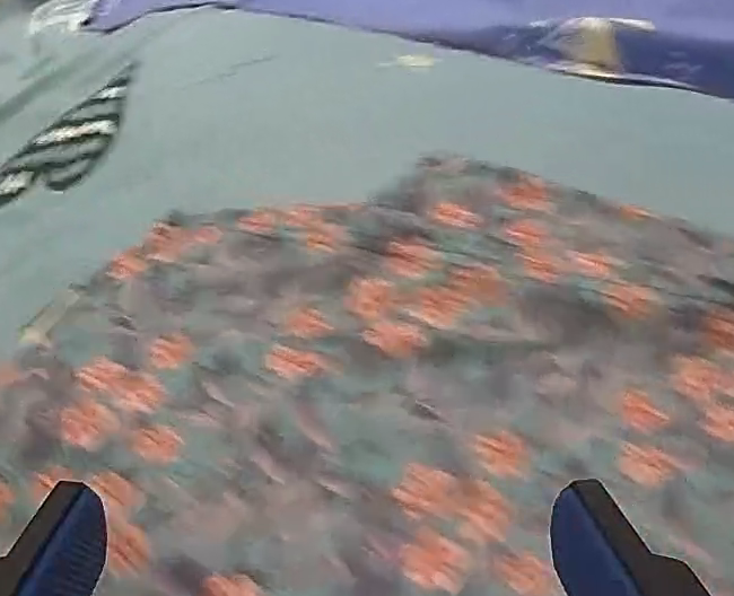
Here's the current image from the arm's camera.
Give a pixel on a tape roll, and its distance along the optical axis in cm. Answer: I can't tell, because I don't see any tape roll.
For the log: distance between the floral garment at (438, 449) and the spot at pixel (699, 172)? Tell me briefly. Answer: About 21.7 cm apart.
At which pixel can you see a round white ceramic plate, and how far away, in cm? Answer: There isn't a round white ceramic plate in this view.
